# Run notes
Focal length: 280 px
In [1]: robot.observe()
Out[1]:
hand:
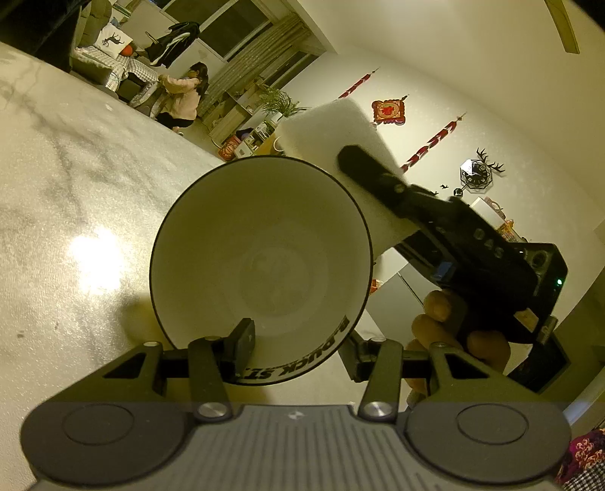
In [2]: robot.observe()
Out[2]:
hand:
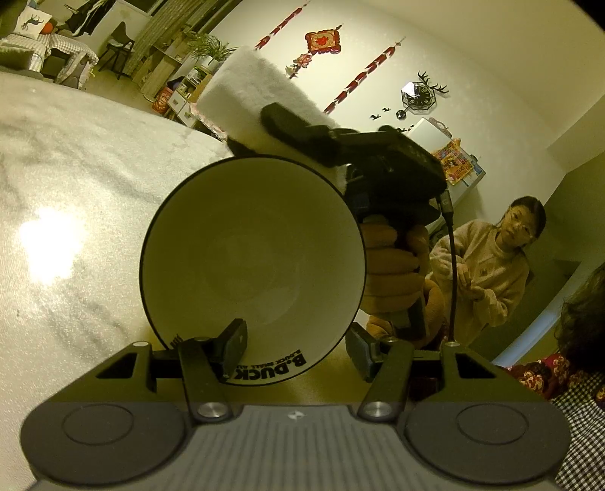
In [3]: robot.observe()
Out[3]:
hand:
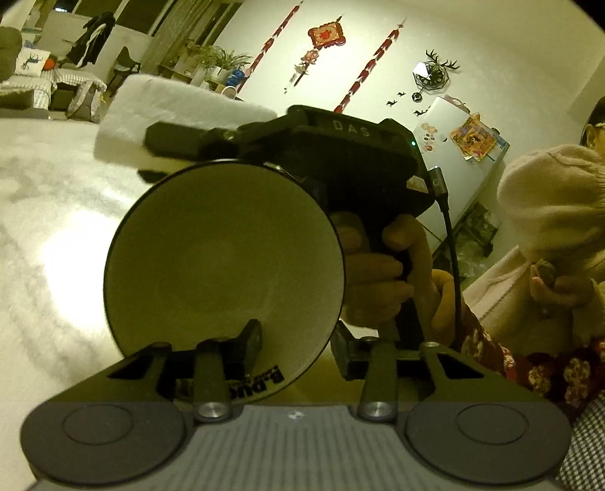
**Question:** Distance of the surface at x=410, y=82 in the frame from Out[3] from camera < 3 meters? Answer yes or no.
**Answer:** Yes.

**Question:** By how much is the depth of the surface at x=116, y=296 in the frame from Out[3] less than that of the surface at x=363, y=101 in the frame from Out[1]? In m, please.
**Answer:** 2.85 meters.

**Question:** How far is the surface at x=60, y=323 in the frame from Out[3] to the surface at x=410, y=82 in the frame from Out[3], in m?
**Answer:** 2.74 meters.

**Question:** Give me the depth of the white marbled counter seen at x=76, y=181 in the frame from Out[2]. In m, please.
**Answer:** 0.17 meters.

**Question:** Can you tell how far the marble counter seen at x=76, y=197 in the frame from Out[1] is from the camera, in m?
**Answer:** 0.15 meters.

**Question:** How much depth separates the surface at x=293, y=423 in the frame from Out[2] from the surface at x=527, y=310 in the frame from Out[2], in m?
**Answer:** 1.99 meters.

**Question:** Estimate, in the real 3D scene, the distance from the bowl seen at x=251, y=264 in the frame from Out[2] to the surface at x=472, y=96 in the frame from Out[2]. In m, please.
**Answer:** 2.74 meters.

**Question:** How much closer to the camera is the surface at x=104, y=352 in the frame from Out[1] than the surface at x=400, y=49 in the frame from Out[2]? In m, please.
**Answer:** 1.96 meters.

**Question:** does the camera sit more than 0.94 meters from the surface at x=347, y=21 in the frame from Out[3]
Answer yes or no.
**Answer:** Yes.

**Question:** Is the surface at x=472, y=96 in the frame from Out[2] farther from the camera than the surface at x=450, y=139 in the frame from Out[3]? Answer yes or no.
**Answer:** Yes.

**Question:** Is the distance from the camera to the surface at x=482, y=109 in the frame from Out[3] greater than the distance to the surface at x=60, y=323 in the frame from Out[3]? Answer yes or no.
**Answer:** Yes.

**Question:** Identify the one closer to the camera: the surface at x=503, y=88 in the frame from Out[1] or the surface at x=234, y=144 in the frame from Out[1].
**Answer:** The surface at x=503, y=88 in the frame from Out[1].

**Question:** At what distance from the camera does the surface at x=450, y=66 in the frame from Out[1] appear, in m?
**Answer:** 2.13 meters.

